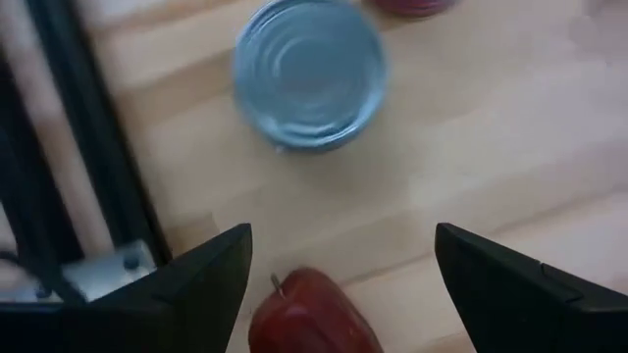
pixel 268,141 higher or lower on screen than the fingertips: Higher.
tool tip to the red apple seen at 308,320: 7 centimeters.
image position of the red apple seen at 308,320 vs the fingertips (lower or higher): Lower.
